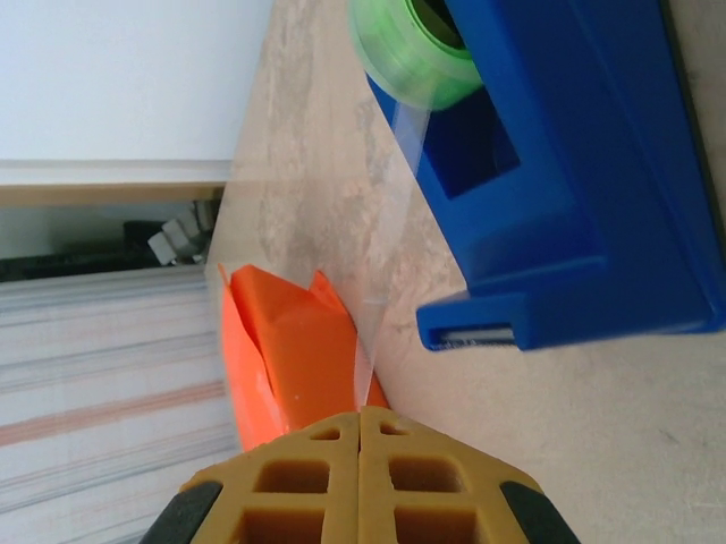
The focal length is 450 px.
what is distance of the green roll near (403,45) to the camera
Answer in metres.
Approximately 0.107 metres
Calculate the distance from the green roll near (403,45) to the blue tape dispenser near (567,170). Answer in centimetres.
Approximately 4.9 centimetres
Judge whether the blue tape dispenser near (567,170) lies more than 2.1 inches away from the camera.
Yes
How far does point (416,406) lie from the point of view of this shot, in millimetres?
Approximately 260 millimetres
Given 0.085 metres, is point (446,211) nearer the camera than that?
No
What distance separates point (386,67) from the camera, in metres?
Approximately 0.114 metres
